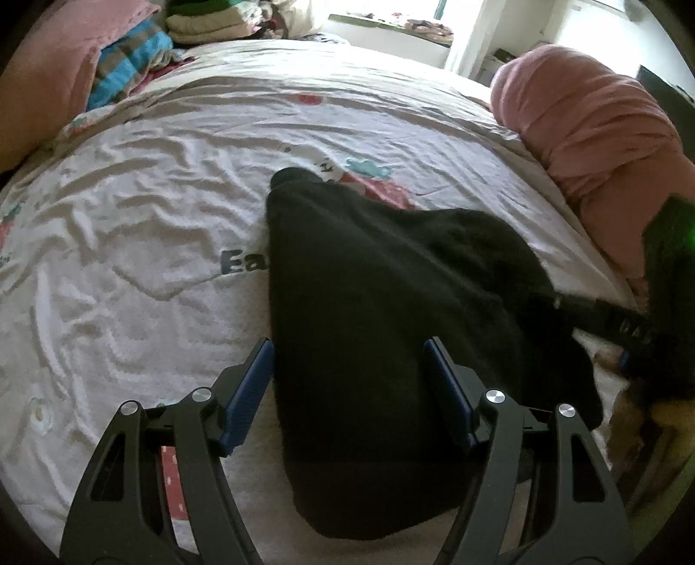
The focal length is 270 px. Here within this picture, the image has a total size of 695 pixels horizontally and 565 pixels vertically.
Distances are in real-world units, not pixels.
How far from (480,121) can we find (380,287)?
0.571 metres

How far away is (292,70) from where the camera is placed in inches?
22.26

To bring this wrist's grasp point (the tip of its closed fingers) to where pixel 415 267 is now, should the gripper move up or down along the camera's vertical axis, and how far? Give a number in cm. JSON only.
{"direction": "up", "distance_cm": 4.1}

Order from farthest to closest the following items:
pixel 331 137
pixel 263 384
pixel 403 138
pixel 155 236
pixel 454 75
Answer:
pixel 454 75, pixel 403 138, pixel 331 137, pixel 155 236, pixel 263 384

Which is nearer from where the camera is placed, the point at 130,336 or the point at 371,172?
the point at 130,336

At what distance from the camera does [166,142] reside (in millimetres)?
267

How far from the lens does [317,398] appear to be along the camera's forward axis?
0.363ft

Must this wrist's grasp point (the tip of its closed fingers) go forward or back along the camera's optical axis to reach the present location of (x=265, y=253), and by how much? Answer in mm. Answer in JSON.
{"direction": "forward", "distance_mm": 76}

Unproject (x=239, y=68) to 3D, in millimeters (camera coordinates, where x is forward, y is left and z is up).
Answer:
(537, 300, 584)

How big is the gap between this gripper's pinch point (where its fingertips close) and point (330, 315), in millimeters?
18

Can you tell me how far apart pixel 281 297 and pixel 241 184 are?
0.528ft

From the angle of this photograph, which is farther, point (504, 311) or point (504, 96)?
point (504, 96)

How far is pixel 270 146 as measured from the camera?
11.48 inches

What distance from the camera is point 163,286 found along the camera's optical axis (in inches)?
6.77

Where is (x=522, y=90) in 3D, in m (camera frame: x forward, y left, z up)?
(0.356, -0.359, 0.381)

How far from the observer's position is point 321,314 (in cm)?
13.3

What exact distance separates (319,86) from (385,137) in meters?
0.245

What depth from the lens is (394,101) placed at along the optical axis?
18.40 inches

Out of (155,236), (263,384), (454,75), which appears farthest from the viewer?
(454,75)

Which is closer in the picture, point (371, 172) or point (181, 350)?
point (181, 350)

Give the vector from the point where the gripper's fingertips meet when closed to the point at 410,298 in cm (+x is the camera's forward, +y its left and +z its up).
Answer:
(1.3, -3.5, 2.3)

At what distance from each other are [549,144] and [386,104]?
33.5 centimetres

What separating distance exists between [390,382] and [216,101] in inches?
18.88

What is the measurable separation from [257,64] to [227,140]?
558 millimetres

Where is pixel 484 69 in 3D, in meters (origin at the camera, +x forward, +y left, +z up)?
(1.898, -1.444, 2.188)

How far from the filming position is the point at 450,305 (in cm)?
15.0

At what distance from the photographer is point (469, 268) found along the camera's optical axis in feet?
0.596
